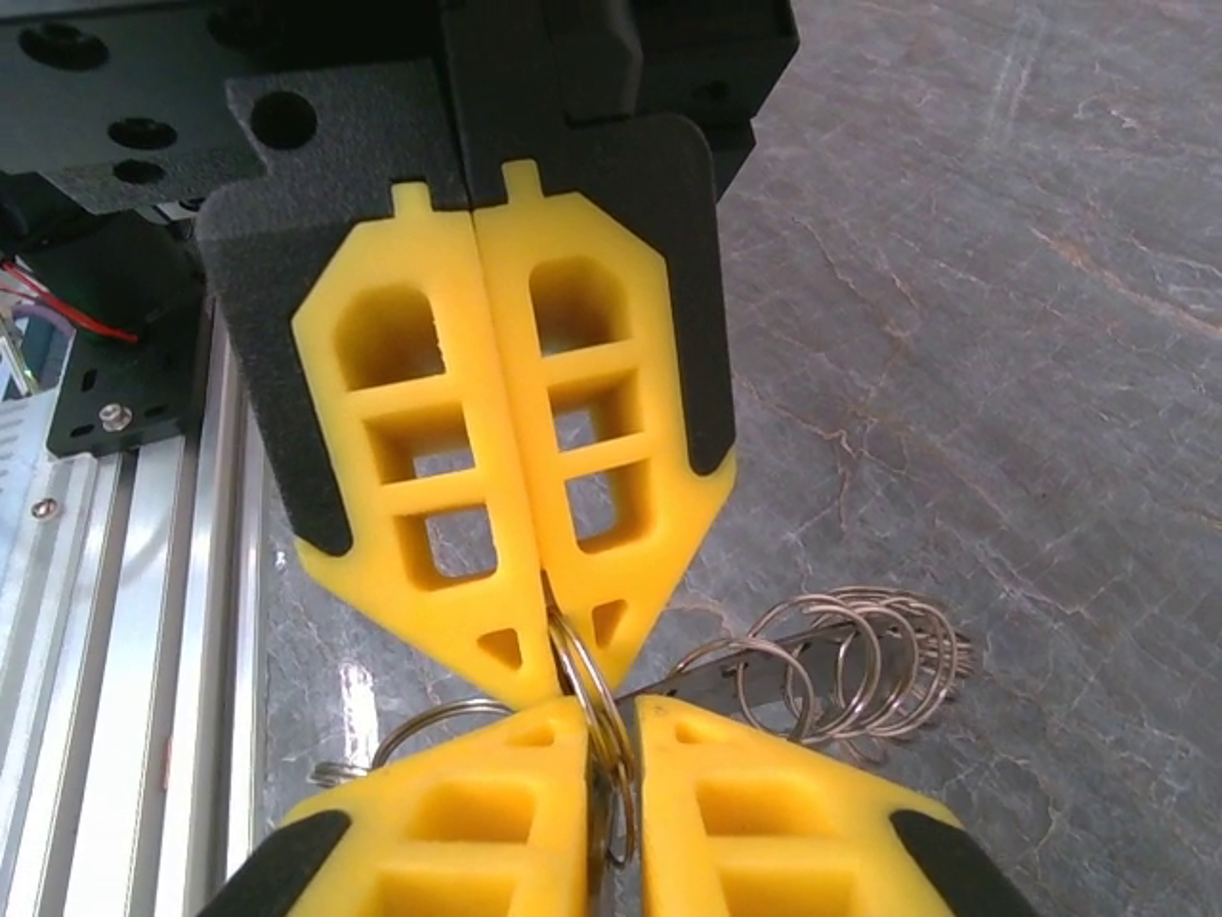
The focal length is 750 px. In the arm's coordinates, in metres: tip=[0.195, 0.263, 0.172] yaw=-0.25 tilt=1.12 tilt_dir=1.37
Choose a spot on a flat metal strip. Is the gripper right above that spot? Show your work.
Flat metal strip: at (747, 671)
Spot straight below the gripper: (677, 904)
Gap right in the image ~ 0.026 m
Gap up in the image ~ 0.060 m
Image right, in the arm's axes = (cos(yaw), sin(yaw)) = (cos(-0.25), sin(-0.25)) = (0.969, -0.247)
Image up, in the arm's axes = (-sin(yaw), cos(yaw)) = (0.247, 0.969)
Move = gap right * image right + gap up * image up = 0.026 * (0.969, -0.247) + 0.060 * (0.247, 0.969) = (0.040, 0.052) m
Target = tip + move = (0.195, 0.263) + (0.040, 0.052) = (0.235, 0.315) m
Length of the move = sqrt(0.040**2 + 0.052**2) = 0.066 m
Lined up (within 0.02 m)? 0.066 >= 0.02, so no
